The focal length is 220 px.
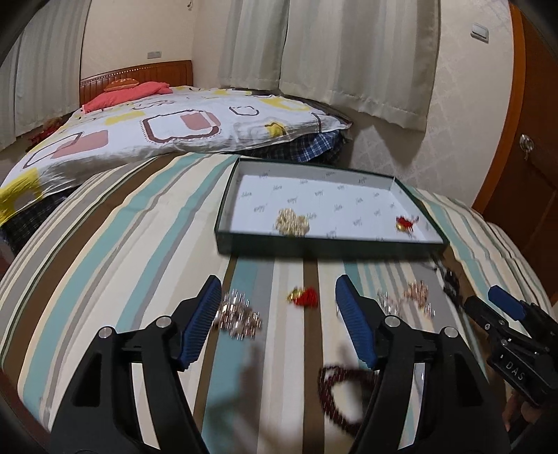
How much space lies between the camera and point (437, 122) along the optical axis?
0.648m

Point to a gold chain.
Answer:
[293, 223]

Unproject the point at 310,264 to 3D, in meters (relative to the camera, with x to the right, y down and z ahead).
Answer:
(0.036, 0.044, 0.243)

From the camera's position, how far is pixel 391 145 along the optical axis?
33.97 inches

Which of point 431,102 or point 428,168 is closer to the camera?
point 431,102

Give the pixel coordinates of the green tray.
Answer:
(314,244)

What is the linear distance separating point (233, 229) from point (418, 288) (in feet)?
0.821

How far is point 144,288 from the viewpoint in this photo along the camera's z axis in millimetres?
183

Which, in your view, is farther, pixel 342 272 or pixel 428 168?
pixel 428 168

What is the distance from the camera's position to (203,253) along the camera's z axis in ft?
0.771

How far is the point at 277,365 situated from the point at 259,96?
129.7cm

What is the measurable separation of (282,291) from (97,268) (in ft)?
0.730

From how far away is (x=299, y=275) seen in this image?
0.228 metres

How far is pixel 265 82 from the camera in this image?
114.3 cm

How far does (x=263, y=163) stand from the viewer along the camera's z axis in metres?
0.387

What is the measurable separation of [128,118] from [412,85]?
1102 millimetres

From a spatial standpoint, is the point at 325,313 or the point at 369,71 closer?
the point at 325,313

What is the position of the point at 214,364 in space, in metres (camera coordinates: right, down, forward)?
(-0.052, 0.112, 0.141)

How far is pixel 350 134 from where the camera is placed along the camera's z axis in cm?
100.2
